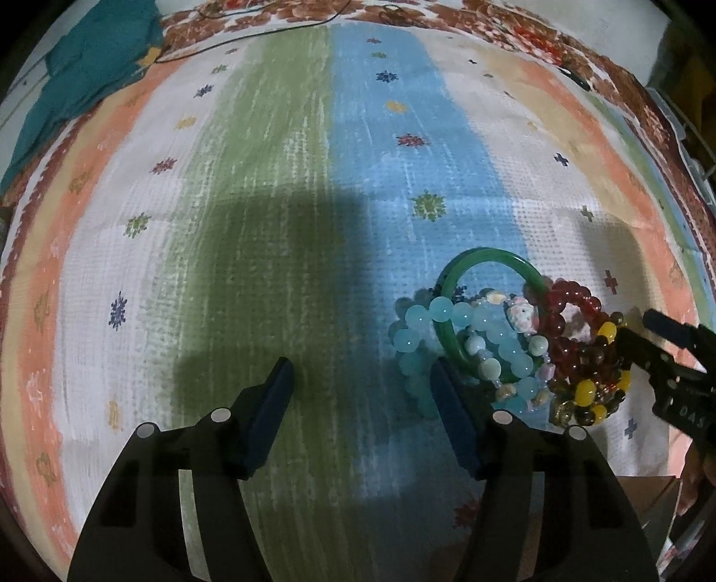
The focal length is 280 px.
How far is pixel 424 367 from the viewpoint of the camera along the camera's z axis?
0.122 meters

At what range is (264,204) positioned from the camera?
14.5 cm

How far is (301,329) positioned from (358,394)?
0.128 ft

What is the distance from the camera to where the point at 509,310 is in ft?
0.432

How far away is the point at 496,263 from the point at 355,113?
0.151 m

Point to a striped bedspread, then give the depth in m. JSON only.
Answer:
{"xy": [287, 188], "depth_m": 0.150}

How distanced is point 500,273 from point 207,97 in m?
0.293

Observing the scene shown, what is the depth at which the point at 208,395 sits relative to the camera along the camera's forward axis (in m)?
0.105

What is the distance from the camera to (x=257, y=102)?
7.08 inches

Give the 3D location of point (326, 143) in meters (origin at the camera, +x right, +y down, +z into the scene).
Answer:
(-0.024, -0.103, 0.165)

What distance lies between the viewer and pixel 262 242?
5.38 inches

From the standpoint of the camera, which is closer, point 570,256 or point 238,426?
point 238,426

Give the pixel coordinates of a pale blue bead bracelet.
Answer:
(429,314)

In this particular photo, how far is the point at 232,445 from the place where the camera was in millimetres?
61

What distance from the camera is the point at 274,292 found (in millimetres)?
129

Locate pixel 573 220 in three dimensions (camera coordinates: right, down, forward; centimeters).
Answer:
(15.9, -5.7, 15.7)

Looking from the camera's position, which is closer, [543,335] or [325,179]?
[543,335]

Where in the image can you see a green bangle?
(451, 340)

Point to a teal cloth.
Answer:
(90, 67)

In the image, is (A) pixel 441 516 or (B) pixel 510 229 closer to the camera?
(A) pixel 441 516
